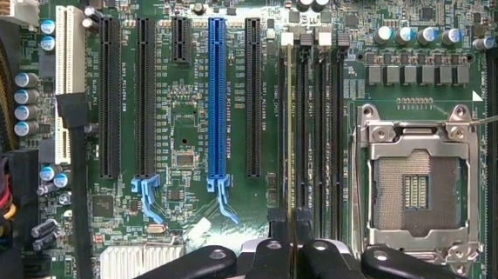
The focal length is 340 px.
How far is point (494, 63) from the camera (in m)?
0.20
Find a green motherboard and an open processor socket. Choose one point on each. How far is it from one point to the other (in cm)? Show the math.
Green motherboard: at (188, 2), depth ≈ 20.1 cm
Open processor socket: at (414, 189), depth ≈ 20.1 cm
Offset across the image ≈ 17.3 cm
Depth offset = 20.1 - 20.1 = 0.0 cm
Total distance = √(offset across the image² + depth offset²) = √(17.3² + 0.0²) = 17.3 cm
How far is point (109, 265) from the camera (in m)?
0.19
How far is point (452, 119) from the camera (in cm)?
20.4
